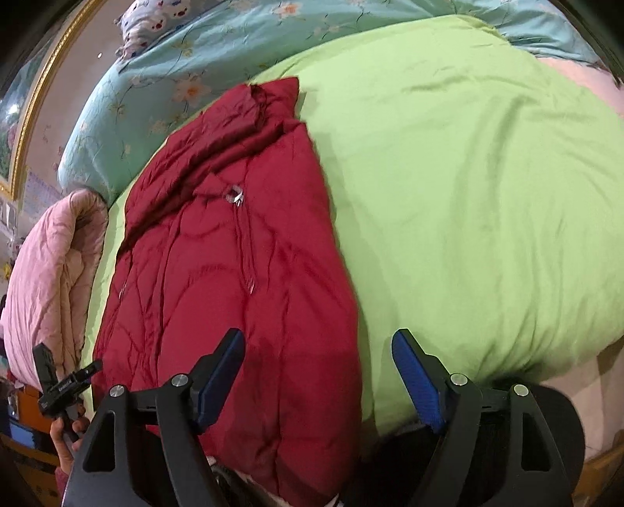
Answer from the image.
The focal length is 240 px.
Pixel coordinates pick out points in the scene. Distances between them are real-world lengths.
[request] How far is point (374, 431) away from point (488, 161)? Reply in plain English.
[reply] Around 7.9 inches.
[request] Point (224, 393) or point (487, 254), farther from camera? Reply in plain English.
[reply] The farther one is point (487, 254).
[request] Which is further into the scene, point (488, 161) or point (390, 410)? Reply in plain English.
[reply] Point (488, 161), it's more distant.
